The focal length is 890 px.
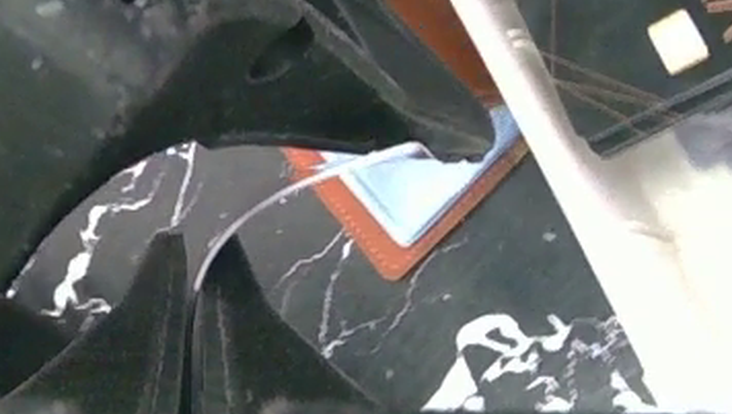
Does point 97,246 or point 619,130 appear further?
point 97,246

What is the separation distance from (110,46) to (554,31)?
0.16 meters

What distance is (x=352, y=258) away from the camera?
1.039ft

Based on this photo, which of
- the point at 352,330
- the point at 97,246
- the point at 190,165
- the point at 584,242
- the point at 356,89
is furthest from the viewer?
the point at 97,246

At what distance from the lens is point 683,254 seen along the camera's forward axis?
261 mm

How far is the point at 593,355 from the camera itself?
0.28 m

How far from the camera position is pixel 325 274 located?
0.32 meters

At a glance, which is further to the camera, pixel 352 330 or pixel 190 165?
pixel 190 165

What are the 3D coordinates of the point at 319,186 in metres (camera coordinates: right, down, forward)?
(-0.017, -0.007, 0.321)

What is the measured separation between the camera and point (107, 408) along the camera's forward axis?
0.07 metres

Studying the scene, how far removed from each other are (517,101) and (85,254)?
0.799ft

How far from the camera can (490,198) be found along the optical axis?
292mm

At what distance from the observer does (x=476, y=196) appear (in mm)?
293

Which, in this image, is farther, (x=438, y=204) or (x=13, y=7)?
(x=438, y=204)

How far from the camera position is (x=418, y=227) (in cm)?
29.9

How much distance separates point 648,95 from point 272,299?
6.84 inches

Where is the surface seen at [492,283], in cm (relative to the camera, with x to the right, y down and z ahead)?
(3.8, 2.3, 29.1)

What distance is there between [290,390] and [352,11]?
0.259 ft

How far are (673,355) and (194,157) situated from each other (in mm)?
218

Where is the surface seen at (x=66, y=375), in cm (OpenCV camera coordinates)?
(-2.8, 1.6, 8.3)

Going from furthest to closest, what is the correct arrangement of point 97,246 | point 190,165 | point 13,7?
point 97,246 → point 190,165 → point 13,7

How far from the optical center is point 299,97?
12.0 cm

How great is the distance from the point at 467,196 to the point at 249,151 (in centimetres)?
9.3
